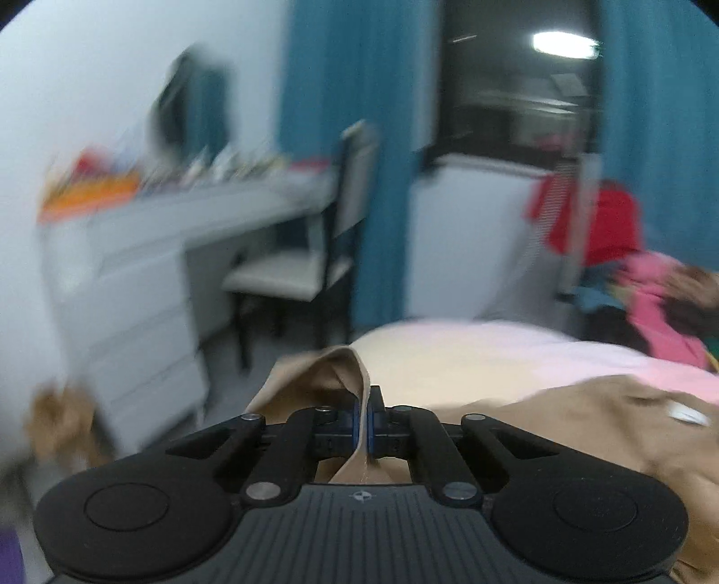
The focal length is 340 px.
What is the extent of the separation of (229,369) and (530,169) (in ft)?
4.876

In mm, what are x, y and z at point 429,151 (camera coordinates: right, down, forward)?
(280, -686, 1288)

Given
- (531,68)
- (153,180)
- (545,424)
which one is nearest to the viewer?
(545,424)

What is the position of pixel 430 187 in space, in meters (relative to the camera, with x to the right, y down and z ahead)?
(0.287, -0.541, 1.353)

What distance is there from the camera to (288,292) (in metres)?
1.092

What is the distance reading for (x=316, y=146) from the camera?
1.420 metres

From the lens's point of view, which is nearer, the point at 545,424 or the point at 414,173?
the point at 545,424

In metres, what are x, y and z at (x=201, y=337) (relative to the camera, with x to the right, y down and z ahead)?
(-0.738, 0.110, 1.406)

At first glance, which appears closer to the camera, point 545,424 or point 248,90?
point 545,424

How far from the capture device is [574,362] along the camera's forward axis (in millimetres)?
286

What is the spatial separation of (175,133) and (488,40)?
1.407 meters

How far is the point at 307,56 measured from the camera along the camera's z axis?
124.1 cm

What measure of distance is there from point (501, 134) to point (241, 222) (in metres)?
1.159

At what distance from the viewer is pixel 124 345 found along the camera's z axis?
0.685 m

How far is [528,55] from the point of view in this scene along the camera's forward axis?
40.90 inches

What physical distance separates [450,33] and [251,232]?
54.32 inches

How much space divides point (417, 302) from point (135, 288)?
3.982 feet

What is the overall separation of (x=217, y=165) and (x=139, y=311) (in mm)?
682

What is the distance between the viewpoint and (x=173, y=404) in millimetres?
870

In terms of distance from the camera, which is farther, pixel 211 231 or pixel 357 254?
pixel 357 254

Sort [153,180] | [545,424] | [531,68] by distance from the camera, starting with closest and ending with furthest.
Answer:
[545,424] → [153,180] → [531,68]

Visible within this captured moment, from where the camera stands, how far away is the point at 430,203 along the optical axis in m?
1.378

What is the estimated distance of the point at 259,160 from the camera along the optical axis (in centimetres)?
122.9
